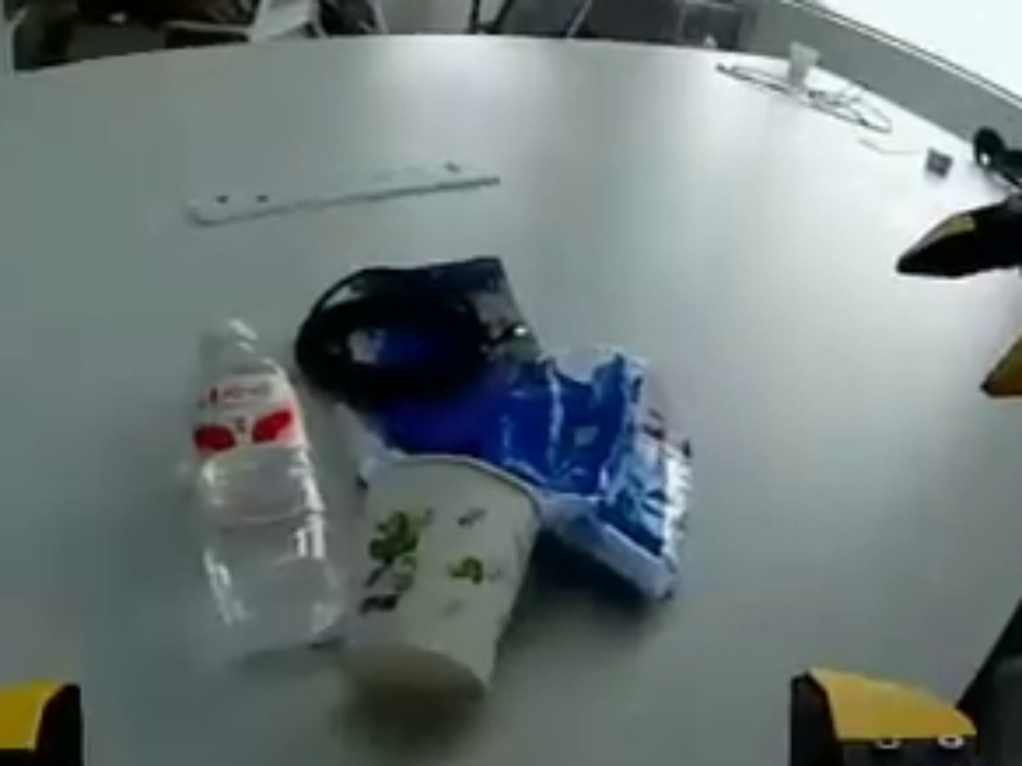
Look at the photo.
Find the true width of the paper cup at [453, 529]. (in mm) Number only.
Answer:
58
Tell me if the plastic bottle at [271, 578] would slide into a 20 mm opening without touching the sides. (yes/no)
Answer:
no
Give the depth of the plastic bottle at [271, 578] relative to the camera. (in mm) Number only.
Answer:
265
